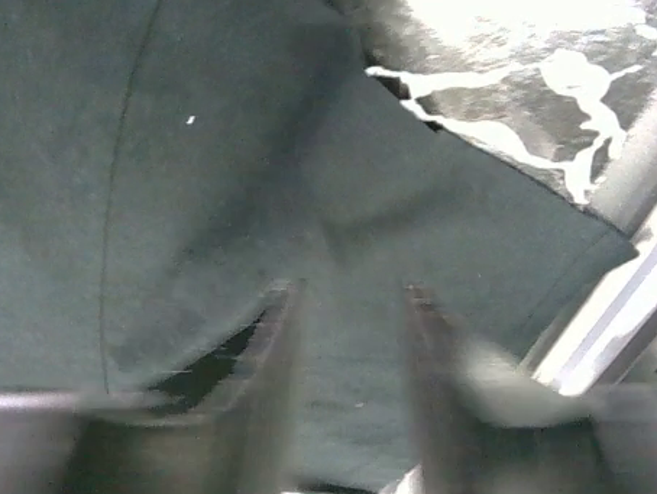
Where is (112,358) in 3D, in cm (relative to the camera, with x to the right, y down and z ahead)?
(-8.8, 4.5, 23.6)

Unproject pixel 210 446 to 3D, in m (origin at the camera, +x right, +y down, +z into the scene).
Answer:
(-0.015, 0.025, 0.074)

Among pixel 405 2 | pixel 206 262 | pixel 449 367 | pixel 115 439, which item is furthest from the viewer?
pixel 206 262

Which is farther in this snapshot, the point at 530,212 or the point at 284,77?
the point at 530,212

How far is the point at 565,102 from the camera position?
166 mm

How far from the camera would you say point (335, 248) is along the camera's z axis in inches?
7.93

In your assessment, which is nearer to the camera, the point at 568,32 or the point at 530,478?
the point at 530,478

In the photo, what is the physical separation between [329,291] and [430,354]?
96mm

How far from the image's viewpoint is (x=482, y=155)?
0.582 feet

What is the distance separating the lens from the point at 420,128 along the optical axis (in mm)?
172

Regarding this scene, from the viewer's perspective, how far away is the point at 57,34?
0.507 feet

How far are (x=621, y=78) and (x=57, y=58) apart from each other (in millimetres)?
163

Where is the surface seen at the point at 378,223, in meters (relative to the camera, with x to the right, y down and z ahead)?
(0.017, -0.008, 0.194)

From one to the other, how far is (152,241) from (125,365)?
69mm

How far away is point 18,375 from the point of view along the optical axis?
0.242 metres

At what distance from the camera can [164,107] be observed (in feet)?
0.552

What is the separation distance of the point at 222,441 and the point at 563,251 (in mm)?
161

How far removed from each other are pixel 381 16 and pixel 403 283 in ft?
0.322

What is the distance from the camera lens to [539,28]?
0.499 feet

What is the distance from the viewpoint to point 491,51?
15.6 cm

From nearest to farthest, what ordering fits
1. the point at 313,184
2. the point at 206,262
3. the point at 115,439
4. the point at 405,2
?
the point at 115,439 < the point at 405,2 < the point at 313,184 < the point at 206,262

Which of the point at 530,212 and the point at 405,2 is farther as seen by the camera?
the point at 530,212

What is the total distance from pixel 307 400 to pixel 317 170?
0.118m
